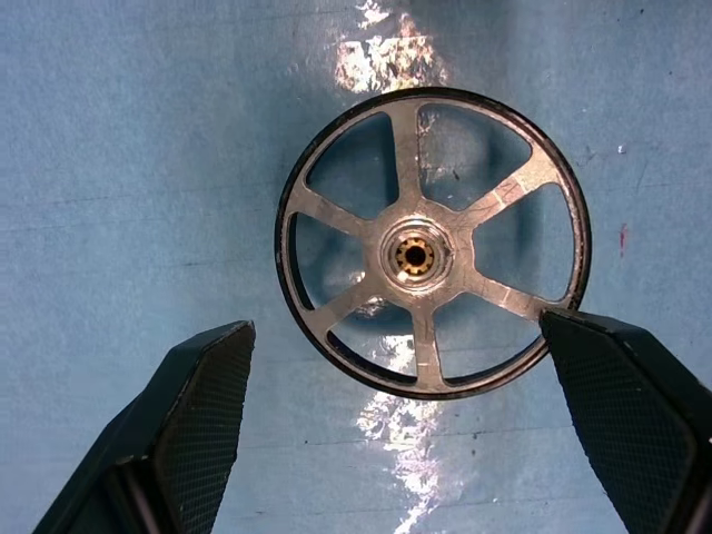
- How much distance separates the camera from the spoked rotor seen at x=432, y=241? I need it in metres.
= 0.114
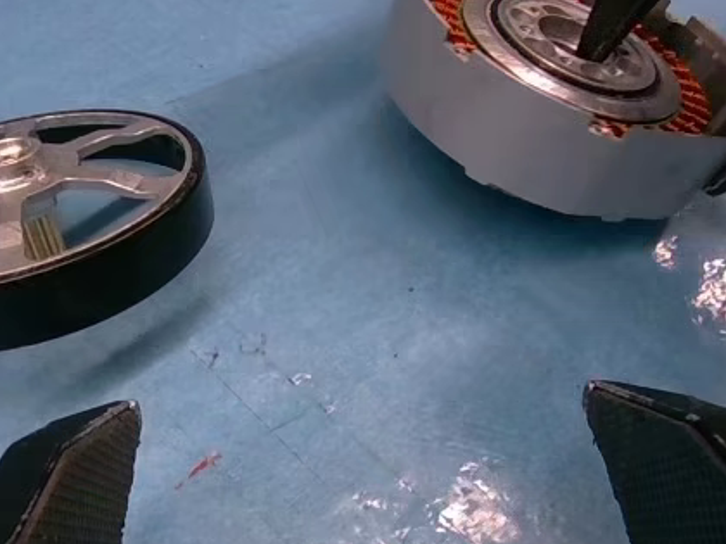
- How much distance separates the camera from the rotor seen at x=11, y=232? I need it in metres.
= 0.121
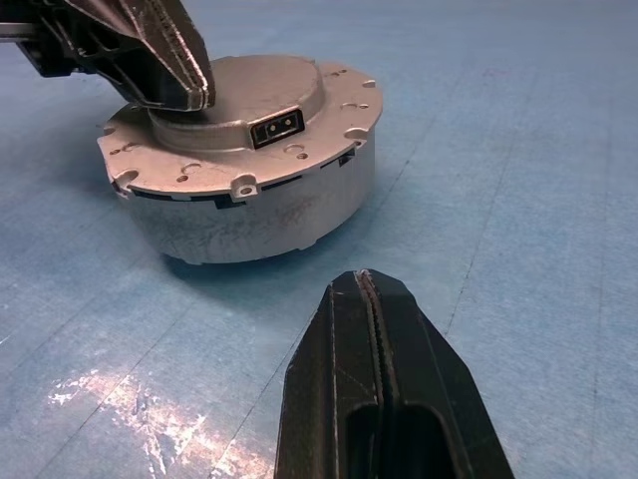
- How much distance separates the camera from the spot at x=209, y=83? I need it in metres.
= 0.114
